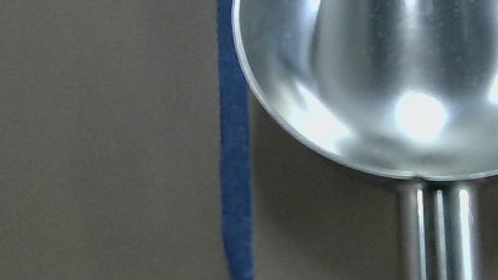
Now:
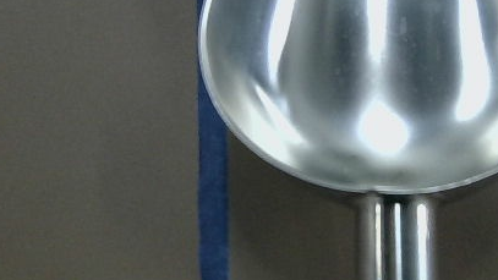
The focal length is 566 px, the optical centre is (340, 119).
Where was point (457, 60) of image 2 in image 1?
[485, 25]
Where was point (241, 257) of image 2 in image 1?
[265, 228]
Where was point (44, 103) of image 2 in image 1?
[63, 74]
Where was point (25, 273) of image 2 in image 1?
[46, 245]
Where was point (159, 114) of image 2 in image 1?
[180, 84]
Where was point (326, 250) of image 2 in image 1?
[350, 220]
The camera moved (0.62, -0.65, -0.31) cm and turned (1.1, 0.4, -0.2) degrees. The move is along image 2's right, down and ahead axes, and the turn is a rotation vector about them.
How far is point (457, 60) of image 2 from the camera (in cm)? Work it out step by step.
In image 1: (485, 25)
Lens distortion: small
Without the rotation = (485, 25) rotated by (-1.1, -0.4, 0.2) degrees = (481, 37)
Shift in x = 481 - 457 = 24 px
Pixels from centre = 481 - 340 = 141 px
Depth = (focal length * move right - pixels from centre * move ahead) / shift = (566 * 0.62 - 141 * (-0.31)) / 24 = (350.92 - (-43.71)) / 24 = 394.63 / 24 = 16.4 cm
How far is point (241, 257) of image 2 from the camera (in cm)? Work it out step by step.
In image 1: (265, 228)
Lens distortion: small
Without the rotation = (265, 228) rotated by (-1.1, -0.4, 0.2) degrees = (260, 239)
Shift in x = 260 - 241 = 19 px
Pixels from centre = 260 - 340 = -80 px
Depth = (focal length * move right - pixels from centre * move ahead) / shift = (566 * 0.62 - (-80) * (-0.31)) / 19 = (350.92 - 24.8) / 19 = 326.12 / 19 = 17.2 cm
